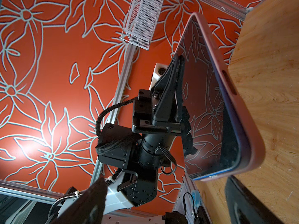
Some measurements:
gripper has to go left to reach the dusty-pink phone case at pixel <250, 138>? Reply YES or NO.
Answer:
NO
